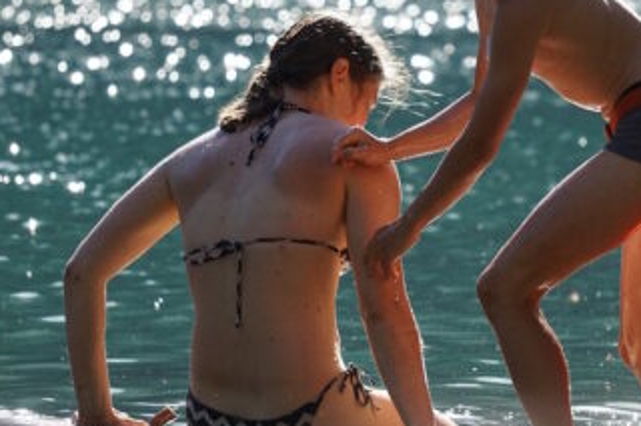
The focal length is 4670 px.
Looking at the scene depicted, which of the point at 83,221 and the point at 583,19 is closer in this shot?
the point at 583,19

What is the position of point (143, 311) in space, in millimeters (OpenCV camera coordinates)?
(-999, 553, 26352)

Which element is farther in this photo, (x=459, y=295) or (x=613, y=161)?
(x=459, y=295)

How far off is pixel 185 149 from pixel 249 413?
1092 mm

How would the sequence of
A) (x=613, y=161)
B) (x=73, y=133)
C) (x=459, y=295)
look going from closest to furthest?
(x=613, y=161)
(x=459, y=295)
(x=73, y=133)

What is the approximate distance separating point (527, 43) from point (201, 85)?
63.3 meters

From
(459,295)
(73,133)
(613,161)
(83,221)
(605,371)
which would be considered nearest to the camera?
(613,161)

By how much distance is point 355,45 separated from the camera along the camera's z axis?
15377mm

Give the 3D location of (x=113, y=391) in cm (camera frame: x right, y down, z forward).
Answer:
(-93, 80, 2096)

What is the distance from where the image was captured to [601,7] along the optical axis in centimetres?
1440

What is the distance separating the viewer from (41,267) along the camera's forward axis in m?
30.4

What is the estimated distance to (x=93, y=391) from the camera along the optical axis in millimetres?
15429

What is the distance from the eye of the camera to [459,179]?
45.6ft

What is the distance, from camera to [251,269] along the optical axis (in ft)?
48.6

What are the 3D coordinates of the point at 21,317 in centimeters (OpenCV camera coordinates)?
(-163, 57, 2544)

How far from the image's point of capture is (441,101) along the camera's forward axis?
228 ft

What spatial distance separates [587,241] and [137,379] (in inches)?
307

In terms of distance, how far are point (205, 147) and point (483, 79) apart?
1.33 metres

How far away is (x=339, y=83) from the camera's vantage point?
1541 centimetres

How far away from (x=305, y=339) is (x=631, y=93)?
1.30 meters

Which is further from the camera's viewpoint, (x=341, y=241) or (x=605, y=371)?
(x=605, y=371)

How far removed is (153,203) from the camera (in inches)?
607

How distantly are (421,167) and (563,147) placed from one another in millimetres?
8693
